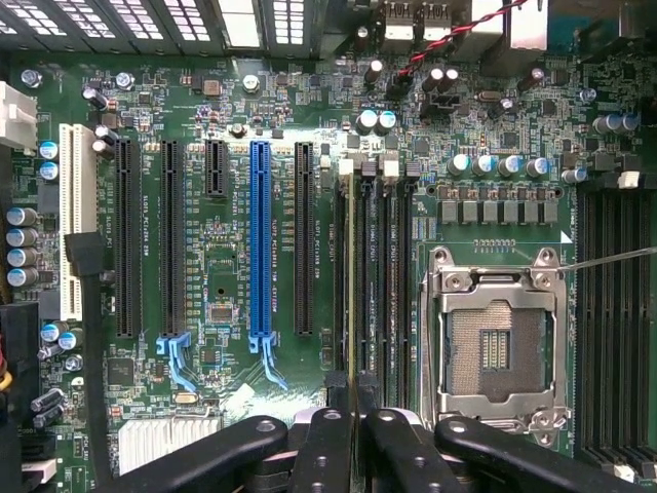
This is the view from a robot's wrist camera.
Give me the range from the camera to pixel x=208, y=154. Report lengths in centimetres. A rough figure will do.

18cm

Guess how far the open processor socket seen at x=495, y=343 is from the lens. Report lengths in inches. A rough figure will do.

8in

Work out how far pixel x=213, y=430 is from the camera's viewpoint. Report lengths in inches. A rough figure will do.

7in

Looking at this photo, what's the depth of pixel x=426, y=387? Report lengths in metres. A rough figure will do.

0.20m

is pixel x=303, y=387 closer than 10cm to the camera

no

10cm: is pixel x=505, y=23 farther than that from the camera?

yes

